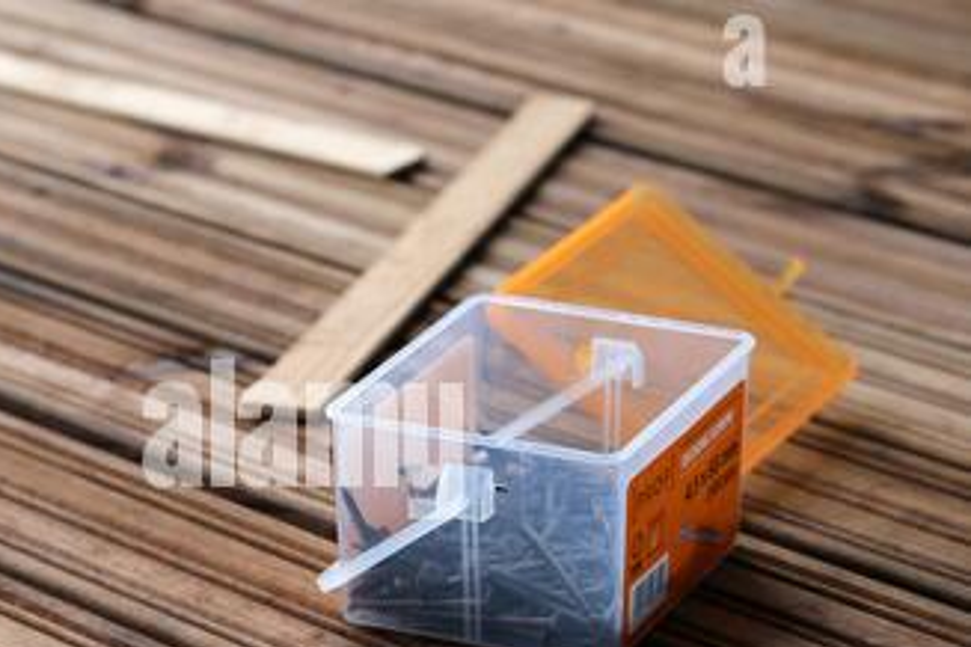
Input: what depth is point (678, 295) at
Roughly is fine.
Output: About 174 centimetres from the camera.
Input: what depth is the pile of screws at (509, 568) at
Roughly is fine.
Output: About 156 centimetres from the camera.
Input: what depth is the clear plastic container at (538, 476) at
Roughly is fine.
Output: About 154 centimetres from the camera.
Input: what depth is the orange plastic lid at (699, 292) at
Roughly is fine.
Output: About 174 centimetres from the camera.
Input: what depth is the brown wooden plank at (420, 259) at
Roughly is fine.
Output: About 190 centimetres from the camera.
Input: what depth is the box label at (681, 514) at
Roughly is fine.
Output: About 158 centimetres from the camera.
